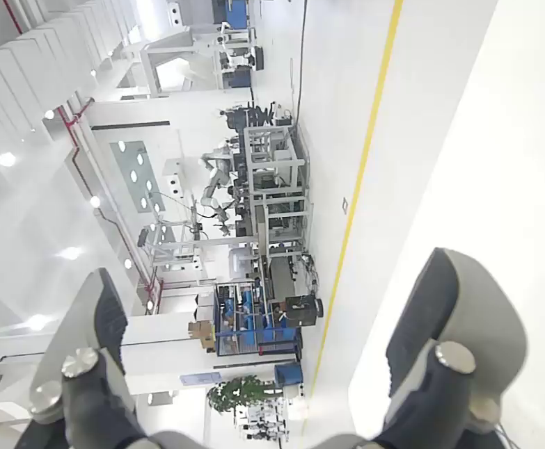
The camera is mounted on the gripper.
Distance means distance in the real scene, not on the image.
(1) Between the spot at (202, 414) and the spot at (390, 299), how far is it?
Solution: around 7.21 m
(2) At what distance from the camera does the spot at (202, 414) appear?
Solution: around 6.28 m
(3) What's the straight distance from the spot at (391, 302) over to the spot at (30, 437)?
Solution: around 0.53 m
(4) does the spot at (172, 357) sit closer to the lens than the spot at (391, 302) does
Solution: no
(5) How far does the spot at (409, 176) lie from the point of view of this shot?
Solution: around 1.78 m
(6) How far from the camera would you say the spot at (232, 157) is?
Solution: around 4.12 m
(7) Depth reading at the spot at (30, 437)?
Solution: around 0.07 m
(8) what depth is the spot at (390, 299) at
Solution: around 0.53 m
